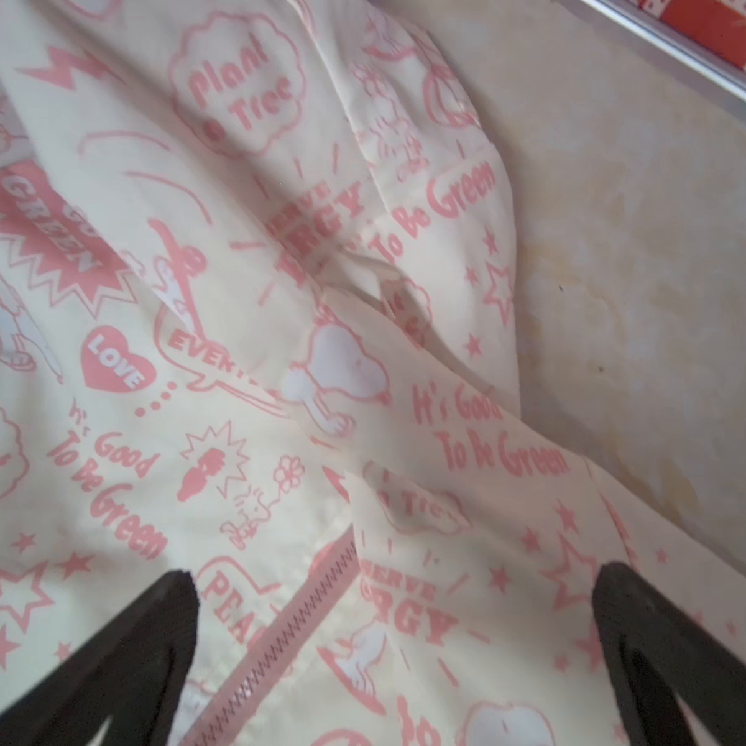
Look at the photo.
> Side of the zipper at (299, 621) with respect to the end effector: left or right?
left
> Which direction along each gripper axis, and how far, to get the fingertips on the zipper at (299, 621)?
1.6 inches to the left, then 3.4 inches down, then 2.2 inches forward
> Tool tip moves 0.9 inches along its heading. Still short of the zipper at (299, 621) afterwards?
yes
